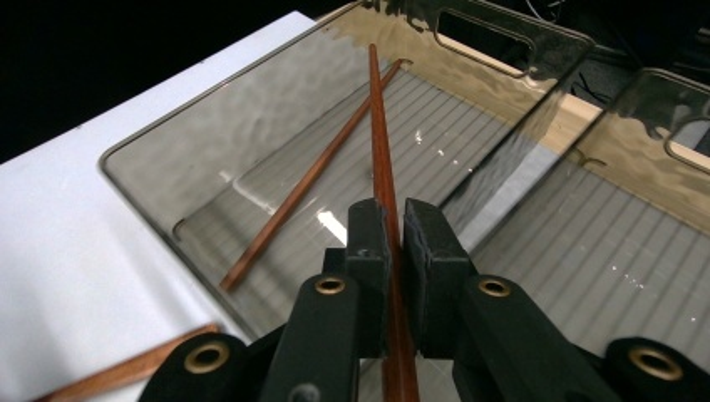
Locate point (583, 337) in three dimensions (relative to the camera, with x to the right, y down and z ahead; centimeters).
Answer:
(12.5, 7.4, 19.6)

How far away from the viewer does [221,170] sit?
0.843 feet

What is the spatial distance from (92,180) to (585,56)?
1.181 ft

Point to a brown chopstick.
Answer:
(379, 124)

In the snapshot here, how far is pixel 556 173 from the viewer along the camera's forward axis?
25.7 centimetres

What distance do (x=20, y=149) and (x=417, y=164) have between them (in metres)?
0.348

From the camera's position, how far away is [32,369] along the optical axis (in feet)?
0.676

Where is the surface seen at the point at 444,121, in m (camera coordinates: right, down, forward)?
(0.073, -0.064, 0.293)

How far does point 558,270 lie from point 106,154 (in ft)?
0.864

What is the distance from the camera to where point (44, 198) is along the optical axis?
0.275m

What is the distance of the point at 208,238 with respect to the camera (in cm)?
24.7

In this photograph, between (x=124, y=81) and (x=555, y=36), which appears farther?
(x=124, y=81)

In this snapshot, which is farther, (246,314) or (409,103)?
(409,103)

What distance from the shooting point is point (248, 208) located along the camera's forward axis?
0.258 metres

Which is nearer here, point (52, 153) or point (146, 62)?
point (52, 153)

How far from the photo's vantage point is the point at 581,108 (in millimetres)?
291

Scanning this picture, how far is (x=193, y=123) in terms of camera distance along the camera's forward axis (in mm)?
221

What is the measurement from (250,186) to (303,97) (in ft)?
0.261
